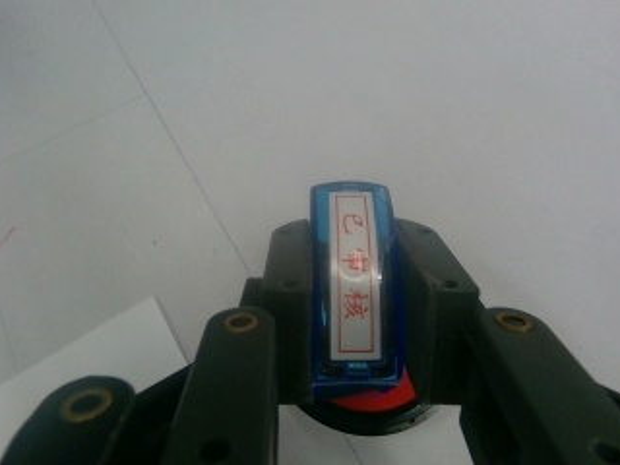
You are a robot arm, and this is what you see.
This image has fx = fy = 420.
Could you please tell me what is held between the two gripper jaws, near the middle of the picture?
A blue stamp
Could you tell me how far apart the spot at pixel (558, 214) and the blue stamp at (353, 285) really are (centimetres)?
12.2
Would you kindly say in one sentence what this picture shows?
The picture shows a dark gripper holding a blue stamp with a red-lettered label above a whitish surface.
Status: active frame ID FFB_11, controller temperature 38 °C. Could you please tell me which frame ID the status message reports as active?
The active frame ID is FFB_11.
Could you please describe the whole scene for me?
A dark robotic gripper is holding a blue stamp with a white label bearing red Chinese characters. Below it is a round black object with a red surface, partly hidden by the stamp. The work surface is whitish with thin lines on it, and what looks like a sheet of white paper lies at the lower left.
